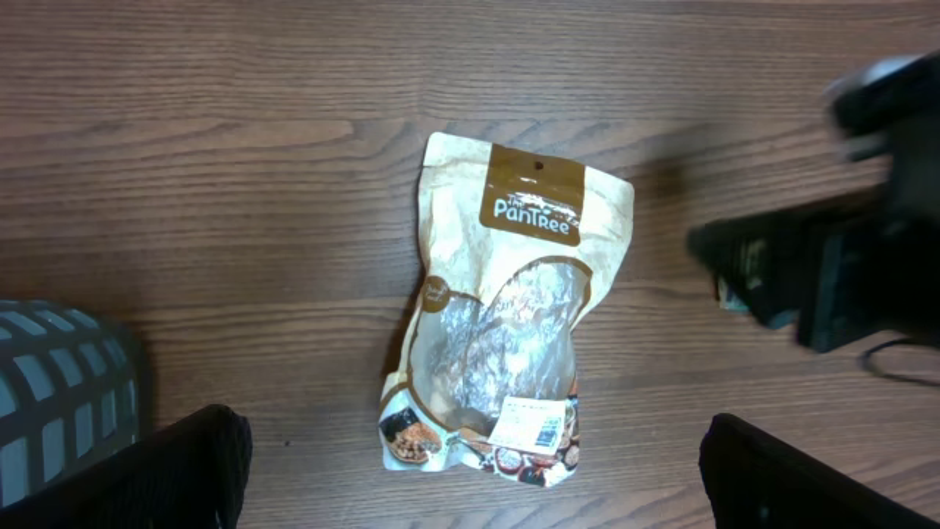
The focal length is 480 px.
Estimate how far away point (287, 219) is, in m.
0.32
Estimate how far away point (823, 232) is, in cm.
21.5
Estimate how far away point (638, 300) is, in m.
0.36
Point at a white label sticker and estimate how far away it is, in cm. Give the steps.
Location: (530, 425)
Edges: (523, 450), (530, 399)
Size in pixels = sqrt((530 - 523)^2 + (450 - 399)^2) = 51 px
True size ≈ 3.5 cm
Depth = focal length * true size / size in pixels = 480 * 3.5 / 51 = 32.9 cm
